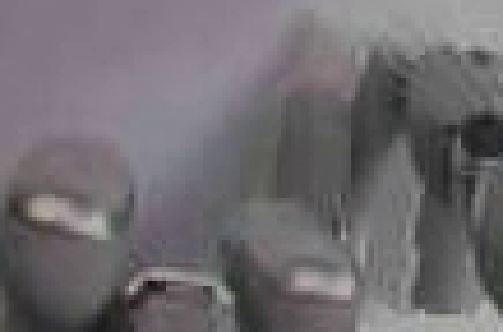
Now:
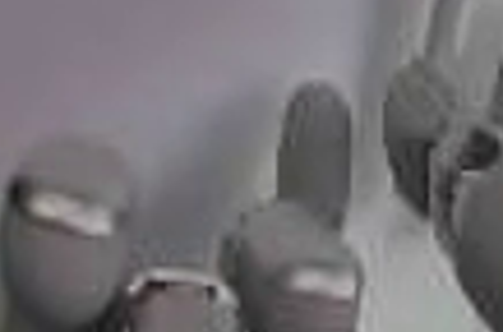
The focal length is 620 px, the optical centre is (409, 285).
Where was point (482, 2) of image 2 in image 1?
[431, 52]
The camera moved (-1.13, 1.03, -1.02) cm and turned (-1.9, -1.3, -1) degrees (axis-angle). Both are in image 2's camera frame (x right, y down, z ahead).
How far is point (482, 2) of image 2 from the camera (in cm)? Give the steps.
Same point in image 1: (431, 52)
Lens distortion: too large to triangulate
Depth ~ 18.2 cm
